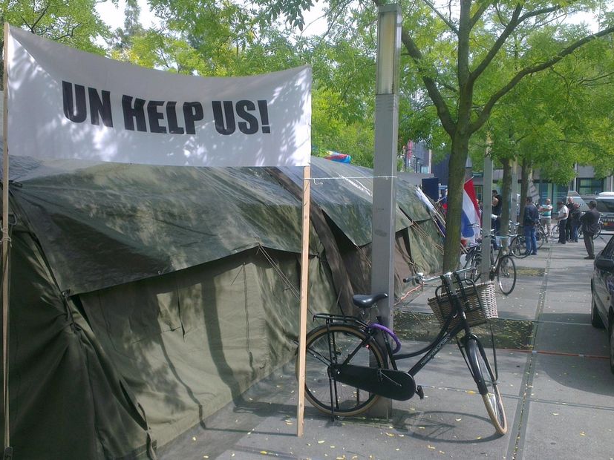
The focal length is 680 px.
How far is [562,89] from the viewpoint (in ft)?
34.3

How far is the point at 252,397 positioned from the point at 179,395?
3.49 feet

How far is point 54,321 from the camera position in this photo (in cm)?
456

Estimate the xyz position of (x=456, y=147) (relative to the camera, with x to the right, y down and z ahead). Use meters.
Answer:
(2.05, -1.14, 9.46)

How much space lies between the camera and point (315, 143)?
27.9 metres

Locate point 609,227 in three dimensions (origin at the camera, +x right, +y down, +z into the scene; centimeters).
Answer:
(1455, -13, 3337)

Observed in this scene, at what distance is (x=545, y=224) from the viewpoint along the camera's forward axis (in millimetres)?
30037

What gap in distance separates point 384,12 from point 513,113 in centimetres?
729

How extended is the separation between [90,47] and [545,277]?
11.9 m

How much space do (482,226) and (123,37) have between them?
35.3 meters

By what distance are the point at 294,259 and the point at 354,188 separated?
4716 mm

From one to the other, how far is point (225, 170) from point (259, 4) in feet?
8.07

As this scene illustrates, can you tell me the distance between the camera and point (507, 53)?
12516 mm

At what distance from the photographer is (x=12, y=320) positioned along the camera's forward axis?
4624 millimetres

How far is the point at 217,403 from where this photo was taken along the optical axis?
5.73 m

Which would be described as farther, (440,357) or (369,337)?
(440,357)

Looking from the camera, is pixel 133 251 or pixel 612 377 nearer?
pixel 133 251

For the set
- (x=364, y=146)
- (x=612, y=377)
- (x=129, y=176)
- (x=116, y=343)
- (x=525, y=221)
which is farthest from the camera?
(x=364, y=146)

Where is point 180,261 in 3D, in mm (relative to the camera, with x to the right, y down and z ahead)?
(-1050, 261, 5634)

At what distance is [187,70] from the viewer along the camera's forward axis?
22434 mm

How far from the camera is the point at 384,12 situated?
6.04 m

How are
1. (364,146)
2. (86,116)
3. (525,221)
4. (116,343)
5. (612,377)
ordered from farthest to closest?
(364,146), (525,221), (612,377), (116,343), (86,116)

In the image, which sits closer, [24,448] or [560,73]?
[24,448]
